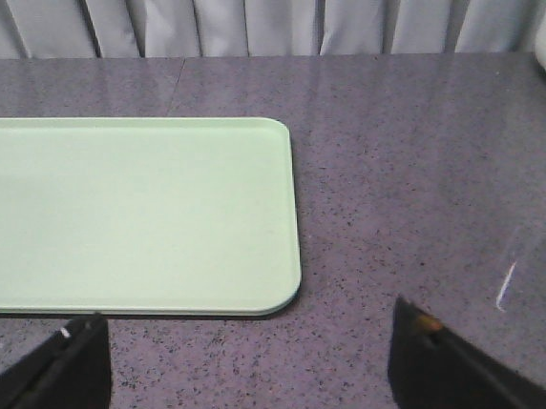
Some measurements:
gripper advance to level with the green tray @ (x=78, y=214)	28.3 cm.
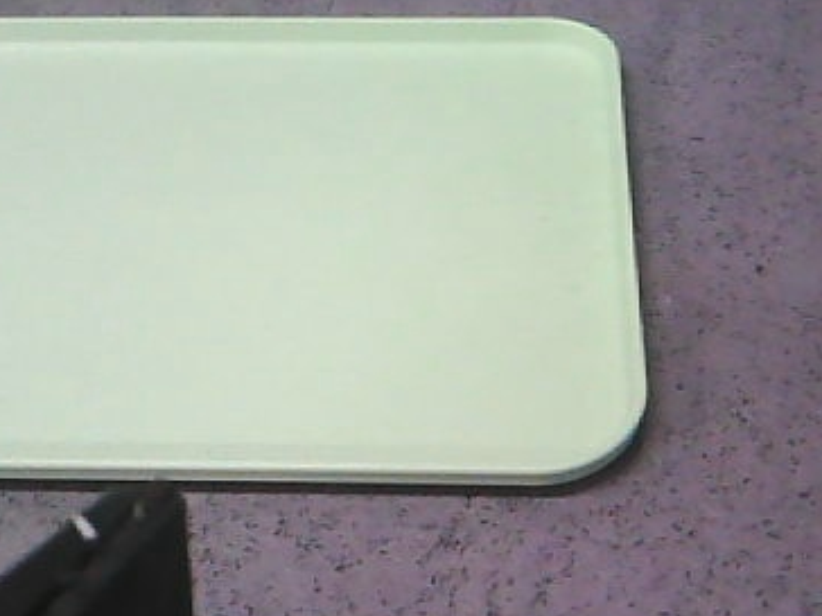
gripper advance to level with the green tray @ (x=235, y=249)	28.3 cm.
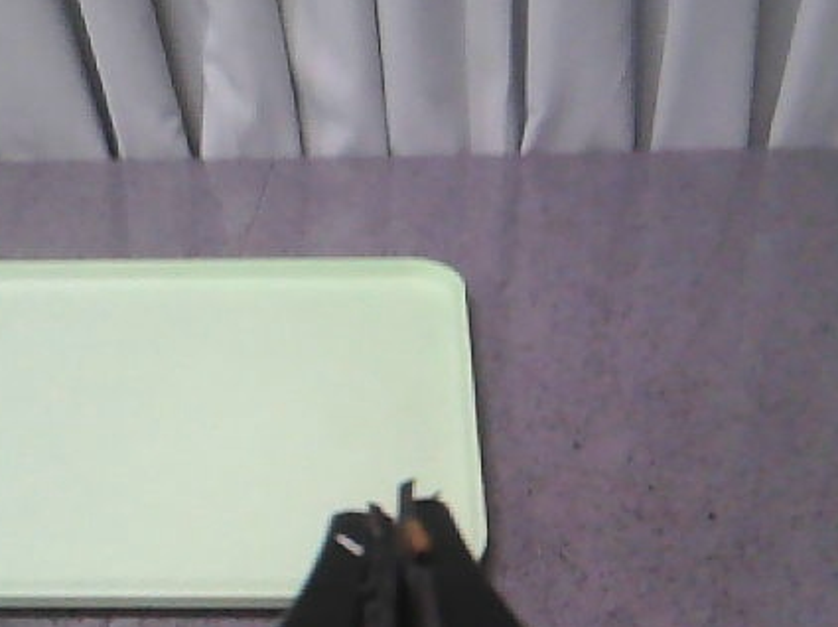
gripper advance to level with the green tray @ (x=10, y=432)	30.8 cm.
